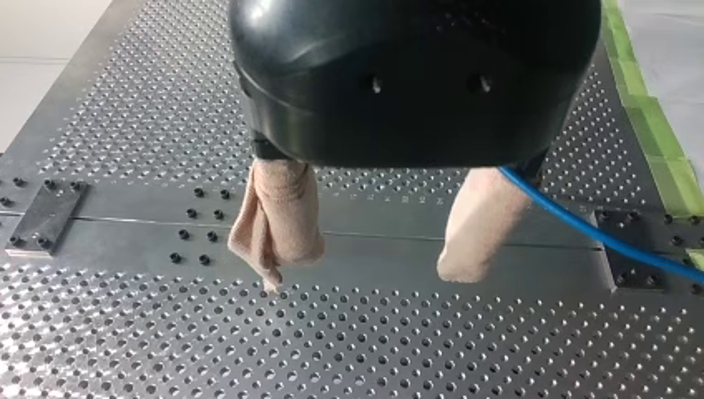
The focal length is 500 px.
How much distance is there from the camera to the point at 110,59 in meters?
0.74

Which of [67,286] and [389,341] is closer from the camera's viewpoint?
[389,341]

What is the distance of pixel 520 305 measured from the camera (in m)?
0.49

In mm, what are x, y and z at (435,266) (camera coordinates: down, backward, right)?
(53, -520, 80)

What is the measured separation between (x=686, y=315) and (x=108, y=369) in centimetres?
54.2

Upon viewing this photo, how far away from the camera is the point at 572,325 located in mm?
482

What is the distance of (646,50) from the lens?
771 mm

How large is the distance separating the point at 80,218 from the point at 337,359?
32.8cm

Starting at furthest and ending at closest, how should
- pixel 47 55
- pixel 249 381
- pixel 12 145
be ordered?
pixel 47 55
pixel 12 145
pixel 249 381

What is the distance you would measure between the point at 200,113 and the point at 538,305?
1.568ft

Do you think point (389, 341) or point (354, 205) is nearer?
point (389, 341)

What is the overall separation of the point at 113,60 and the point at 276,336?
51.6cm

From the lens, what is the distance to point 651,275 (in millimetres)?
513

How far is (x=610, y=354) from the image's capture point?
1.519ft

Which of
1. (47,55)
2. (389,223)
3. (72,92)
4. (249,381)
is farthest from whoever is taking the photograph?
(47,55)

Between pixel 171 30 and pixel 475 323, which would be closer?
pixel 475 323

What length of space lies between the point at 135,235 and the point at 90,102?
0.25 meters

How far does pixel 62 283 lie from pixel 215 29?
468 millimetres

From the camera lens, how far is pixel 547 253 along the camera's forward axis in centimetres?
53.3

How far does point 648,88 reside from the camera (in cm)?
71.0

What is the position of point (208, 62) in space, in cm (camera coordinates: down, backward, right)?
(-22.3, -74.1, -21.9)

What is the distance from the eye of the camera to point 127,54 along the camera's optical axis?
0.75 meters

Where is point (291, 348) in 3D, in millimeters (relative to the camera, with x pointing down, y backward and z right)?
(122, -463, -61)
